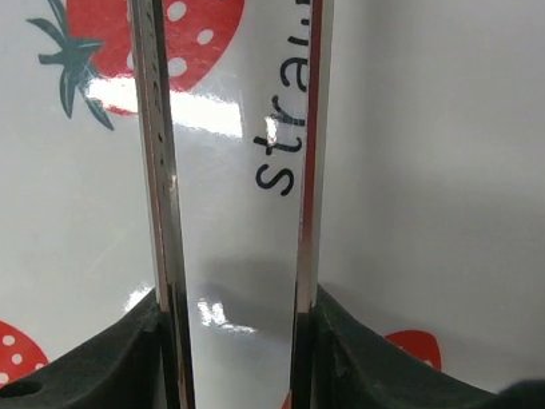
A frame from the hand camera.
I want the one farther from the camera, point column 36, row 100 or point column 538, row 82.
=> point column 36, row 100
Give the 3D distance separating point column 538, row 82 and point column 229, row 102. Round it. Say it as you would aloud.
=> three inches
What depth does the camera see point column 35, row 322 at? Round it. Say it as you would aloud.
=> seven inches
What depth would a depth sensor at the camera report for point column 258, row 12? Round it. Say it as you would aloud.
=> six inches
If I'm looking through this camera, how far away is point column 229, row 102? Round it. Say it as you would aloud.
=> six inches
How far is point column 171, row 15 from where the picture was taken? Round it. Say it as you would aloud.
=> six inches
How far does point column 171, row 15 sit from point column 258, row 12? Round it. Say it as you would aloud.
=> one inch
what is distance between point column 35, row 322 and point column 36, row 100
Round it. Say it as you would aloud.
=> three inches
